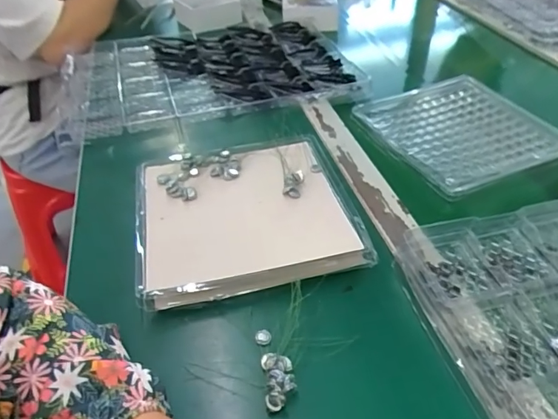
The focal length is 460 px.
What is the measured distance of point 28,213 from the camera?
1.222m

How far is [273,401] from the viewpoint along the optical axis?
326mm

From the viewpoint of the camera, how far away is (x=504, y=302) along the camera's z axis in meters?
0.366

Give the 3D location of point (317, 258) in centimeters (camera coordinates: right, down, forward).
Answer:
(3.3, 4.3, 39.9)

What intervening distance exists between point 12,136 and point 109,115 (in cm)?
53.4

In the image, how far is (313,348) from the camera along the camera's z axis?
1.186ft

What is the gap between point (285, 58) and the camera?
0.777 m

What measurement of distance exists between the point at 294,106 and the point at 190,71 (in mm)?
215

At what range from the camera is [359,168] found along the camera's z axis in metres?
0.550

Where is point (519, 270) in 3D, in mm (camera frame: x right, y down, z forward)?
(208, 53, 397)

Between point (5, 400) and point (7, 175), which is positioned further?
point (7, 175)

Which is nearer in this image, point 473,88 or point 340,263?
point 340,263

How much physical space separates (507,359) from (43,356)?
31.6 cm

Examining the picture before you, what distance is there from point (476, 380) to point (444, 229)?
131mm

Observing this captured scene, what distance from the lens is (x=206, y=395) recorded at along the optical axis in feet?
1.109

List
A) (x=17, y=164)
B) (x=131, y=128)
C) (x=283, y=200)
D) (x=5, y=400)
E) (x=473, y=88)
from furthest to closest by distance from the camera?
(x=17, y=164)
(x=473, y=88)
(x=131, y=128)
(x=283, y=200)
(x=5, y=400)

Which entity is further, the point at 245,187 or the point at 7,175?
the point at 7,175

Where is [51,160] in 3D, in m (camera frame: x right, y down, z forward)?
(-0.519, -0.112, 1.051)

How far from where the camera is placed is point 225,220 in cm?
46.7

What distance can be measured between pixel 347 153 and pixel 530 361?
1.019 feet

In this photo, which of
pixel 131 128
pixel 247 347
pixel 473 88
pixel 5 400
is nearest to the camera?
pixel 5 400

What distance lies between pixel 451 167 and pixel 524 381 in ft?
0.929

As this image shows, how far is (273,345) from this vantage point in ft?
1.197
